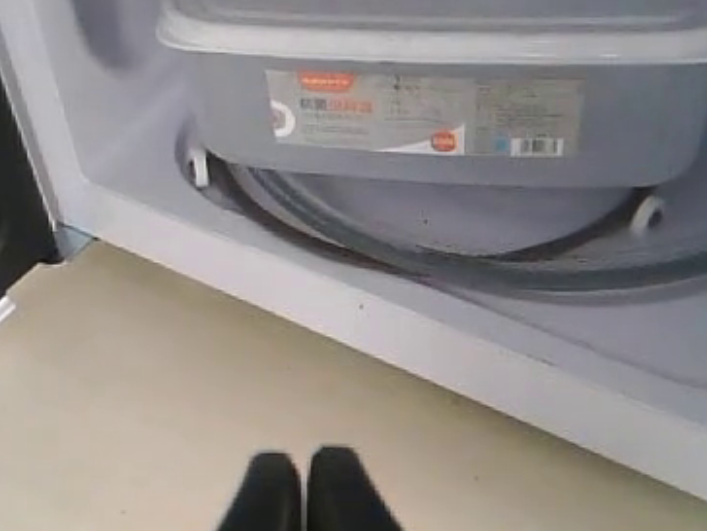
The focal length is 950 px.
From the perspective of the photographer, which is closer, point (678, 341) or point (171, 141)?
point (678, 341)

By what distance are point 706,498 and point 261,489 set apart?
22.8cm

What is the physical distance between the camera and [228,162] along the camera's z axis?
0.35 m

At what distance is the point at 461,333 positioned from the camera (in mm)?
302

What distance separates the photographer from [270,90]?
1.015 feet

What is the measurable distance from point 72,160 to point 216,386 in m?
0.10

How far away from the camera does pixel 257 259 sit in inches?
12.97

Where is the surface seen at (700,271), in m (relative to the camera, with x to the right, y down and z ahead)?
(0.110, 0.002, 0.313)

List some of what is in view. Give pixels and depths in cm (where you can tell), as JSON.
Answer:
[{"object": "white plastic container", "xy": [451, 20], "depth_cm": 29.5}, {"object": "glass turntable", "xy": [560, 257]}]

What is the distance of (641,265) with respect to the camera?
314mm

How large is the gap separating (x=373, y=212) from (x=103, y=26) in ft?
0.40

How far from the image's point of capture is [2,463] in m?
0.32

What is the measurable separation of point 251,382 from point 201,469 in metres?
0.04

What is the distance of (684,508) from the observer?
12.34 inches

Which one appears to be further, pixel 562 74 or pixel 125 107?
pixel 125 107

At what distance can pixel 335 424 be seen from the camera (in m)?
0.34

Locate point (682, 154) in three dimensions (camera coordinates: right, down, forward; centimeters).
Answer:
(10.6, -3.6, 31.8)
